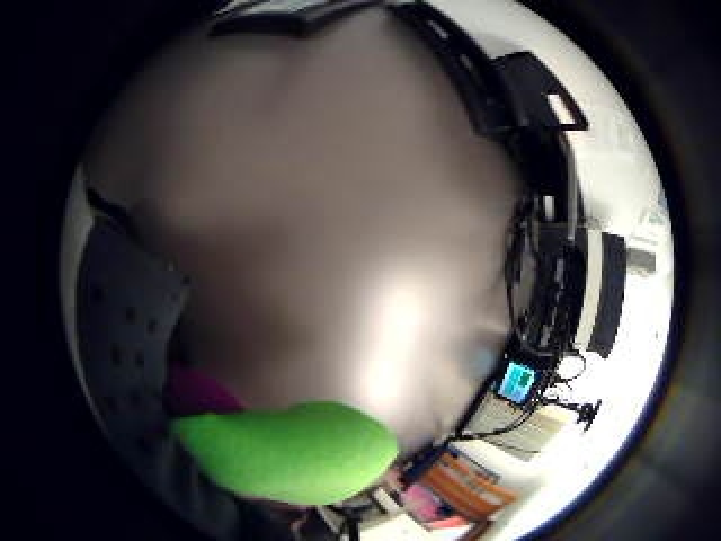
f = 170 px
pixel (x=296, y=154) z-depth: 67 mm
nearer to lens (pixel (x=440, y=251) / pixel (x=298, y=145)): pixel (x=298, y=145)
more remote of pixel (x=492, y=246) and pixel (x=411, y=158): pixel (x=492, y=246)
